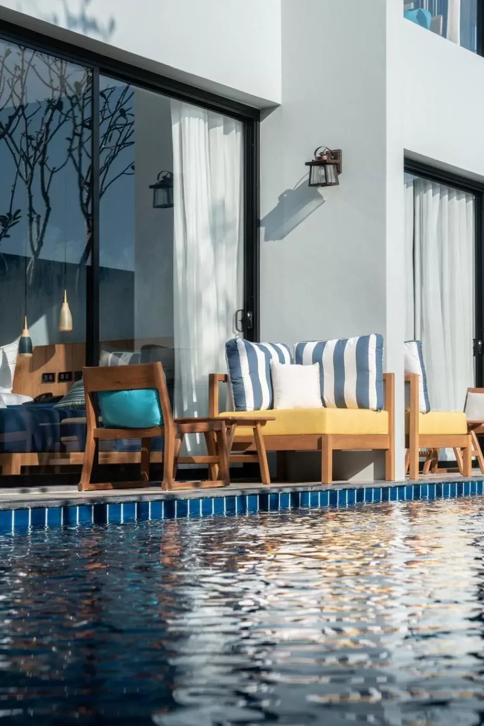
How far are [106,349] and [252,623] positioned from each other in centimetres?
806

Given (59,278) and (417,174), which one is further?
(417,174)

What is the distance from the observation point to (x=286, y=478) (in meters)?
13.7

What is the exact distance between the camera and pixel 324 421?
11612 millimetres

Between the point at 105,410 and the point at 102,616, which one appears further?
the point at 105,410

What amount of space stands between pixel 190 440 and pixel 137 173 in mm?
1766

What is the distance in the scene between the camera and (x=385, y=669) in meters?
2.97

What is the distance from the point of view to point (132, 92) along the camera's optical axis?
40.8 ft

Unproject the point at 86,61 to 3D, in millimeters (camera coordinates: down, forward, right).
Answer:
(-1693, 11758, -872)

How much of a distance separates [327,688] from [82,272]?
8.71 meters

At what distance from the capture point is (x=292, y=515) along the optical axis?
9.47 m

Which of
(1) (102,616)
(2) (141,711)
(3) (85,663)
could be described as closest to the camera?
(2) (141,711)

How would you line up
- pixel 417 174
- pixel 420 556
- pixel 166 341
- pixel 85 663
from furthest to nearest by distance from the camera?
pixel 417 174
pixel 166 341
pixel 420 556
pixel 85 663

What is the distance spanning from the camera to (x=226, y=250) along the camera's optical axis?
45.5 feet

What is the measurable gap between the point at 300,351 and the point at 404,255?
1.97 meters

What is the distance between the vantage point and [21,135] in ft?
35.2

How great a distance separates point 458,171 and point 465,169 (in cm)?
17

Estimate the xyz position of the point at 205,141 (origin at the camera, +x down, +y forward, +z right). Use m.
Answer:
(-1.44, 13.56, -0.24)

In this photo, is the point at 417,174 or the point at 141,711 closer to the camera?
the point at 141,711

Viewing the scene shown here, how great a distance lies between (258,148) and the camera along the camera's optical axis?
568 inches

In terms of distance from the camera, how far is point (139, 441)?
11965mm

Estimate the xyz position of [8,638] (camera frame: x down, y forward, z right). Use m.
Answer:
(0.46, 3.50, -0.39)

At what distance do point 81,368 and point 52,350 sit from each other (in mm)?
586
